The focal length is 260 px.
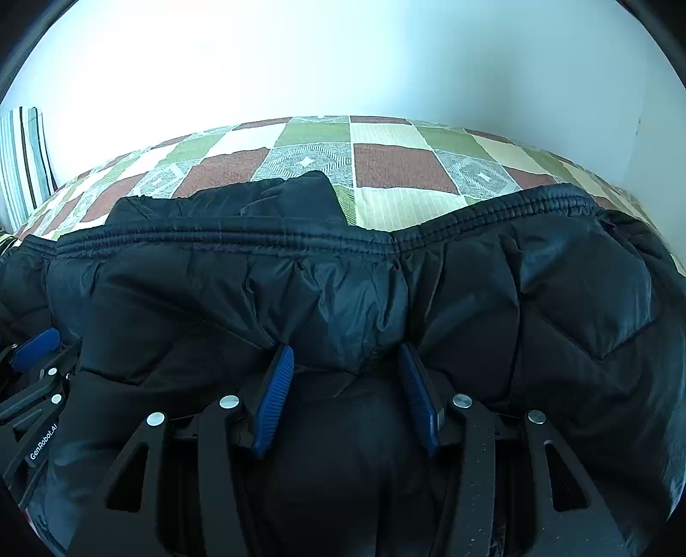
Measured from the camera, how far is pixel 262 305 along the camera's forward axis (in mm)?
107

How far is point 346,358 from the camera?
110mm

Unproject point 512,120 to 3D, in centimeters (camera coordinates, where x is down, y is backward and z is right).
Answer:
(-34.3, -37.7, 33.9)

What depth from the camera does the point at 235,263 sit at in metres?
0.110

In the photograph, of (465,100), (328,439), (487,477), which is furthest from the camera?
(465,100)

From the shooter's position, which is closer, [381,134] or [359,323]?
[359,323]

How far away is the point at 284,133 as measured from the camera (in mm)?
326

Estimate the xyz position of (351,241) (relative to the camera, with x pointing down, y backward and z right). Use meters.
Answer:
(-0.023, -0.128, 0.002)

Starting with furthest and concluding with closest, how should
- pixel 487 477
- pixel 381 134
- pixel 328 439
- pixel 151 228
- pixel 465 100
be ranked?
pixel 465 100 > pixel 381 134 > pixel 151 228 > pixel 328 439 > pixel 487 477

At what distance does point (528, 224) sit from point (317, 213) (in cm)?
11.3

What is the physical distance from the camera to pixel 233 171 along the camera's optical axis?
0.249 meters

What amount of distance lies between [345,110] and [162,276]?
459 millimetres

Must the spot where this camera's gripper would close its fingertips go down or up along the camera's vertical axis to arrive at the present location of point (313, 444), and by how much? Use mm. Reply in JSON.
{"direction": "down", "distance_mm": 18}

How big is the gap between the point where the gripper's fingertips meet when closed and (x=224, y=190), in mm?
148

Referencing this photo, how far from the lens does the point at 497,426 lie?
0.062 meters

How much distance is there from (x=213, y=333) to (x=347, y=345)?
2.29 inches

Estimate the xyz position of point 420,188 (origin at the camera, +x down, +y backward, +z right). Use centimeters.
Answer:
(-9.1, -22.2, 6.8)

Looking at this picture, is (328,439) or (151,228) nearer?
(328,439)

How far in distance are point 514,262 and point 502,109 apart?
499mm

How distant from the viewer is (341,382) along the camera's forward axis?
0.108 meters

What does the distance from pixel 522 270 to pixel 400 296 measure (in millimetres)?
57

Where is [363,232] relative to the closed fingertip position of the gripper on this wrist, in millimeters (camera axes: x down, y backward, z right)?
(-64, -2, 7)

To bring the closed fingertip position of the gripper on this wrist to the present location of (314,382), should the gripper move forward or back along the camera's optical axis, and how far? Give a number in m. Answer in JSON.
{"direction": "back", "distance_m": 0.023}

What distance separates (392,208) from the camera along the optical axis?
0.198m

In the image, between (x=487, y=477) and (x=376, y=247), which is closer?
(x=487, y=477)

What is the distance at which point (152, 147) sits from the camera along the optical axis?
1.246ft

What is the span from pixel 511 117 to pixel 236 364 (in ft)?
1.978
